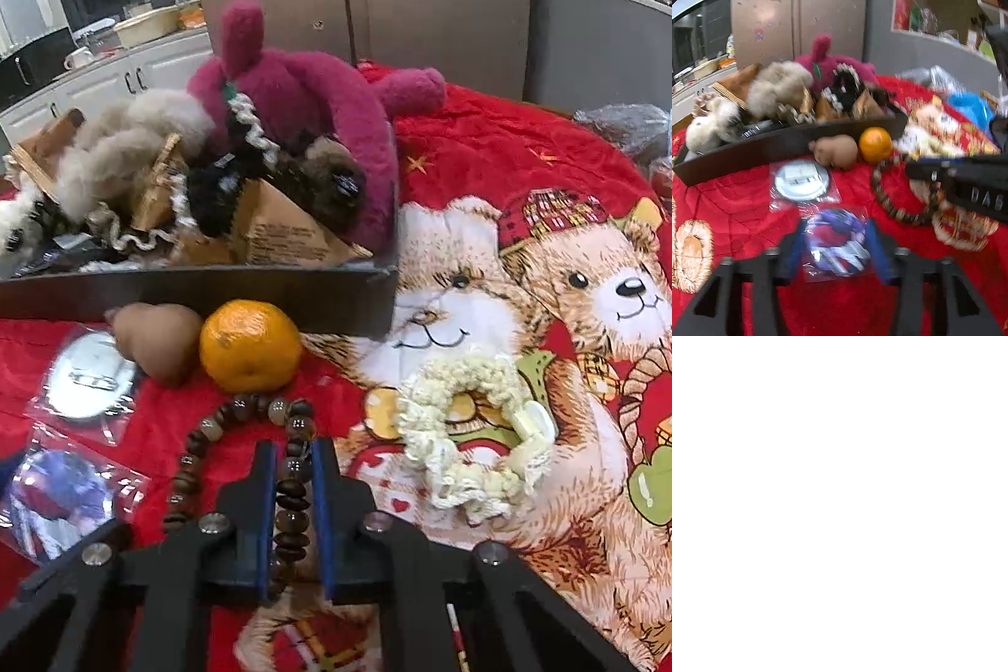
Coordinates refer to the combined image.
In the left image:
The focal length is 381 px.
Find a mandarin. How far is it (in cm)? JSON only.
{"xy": [250, 346], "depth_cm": 13.7}
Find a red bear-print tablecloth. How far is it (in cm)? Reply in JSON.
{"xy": [459, 142], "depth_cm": 24.9}
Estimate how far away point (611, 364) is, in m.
0.132
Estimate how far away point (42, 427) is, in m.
0.163
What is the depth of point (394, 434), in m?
0.138
